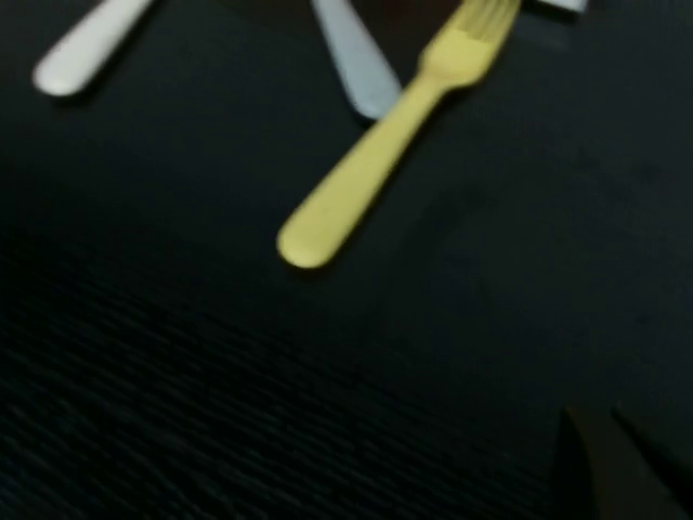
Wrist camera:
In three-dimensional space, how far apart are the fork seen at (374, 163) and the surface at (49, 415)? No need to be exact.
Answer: I get 17 cm.
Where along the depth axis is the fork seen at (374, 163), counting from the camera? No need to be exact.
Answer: Roughly 29 cm.
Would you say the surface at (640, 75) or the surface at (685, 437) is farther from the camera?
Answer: The surface at (640, 75) lies farther out.
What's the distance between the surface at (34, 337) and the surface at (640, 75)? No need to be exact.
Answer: It comes to 29 cm.
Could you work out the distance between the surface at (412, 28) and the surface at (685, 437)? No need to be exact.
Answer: Looks like 22 cm.
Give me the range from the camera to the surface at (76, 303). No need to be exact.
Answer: It's about 27 cm away.
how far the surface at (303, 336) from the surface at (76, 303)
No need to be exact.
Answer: About 9 cm.
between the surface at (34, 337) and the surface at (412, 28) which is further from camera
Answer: Looks like the surface at (412, 28).
